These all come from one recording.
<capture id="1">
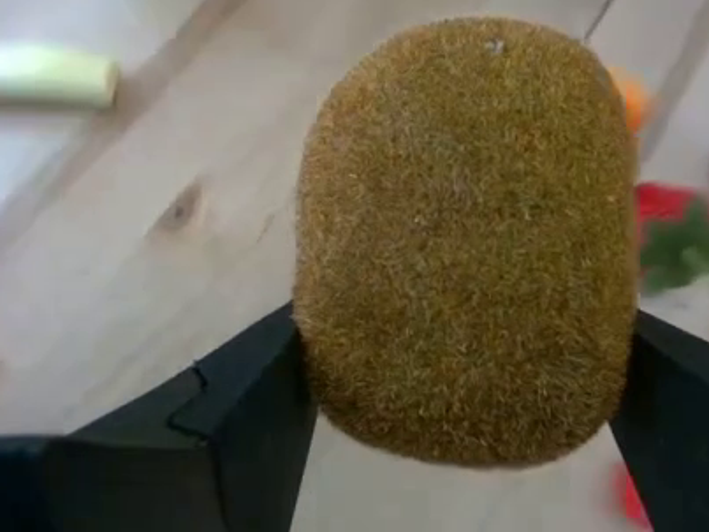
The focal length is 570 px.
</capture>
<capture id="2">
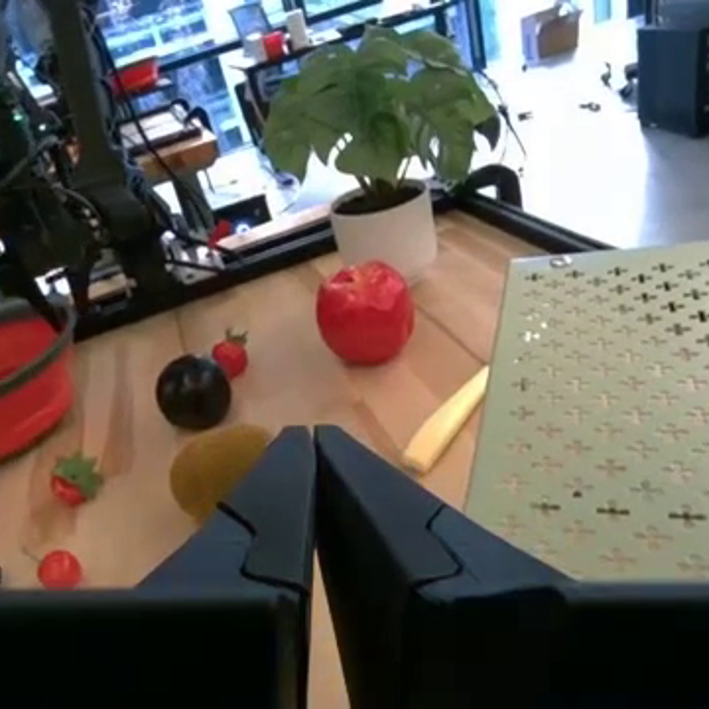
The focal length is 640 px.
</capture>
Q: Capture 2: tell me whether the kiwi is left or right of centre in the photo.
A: left
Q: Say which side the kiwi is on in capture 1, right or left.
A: right
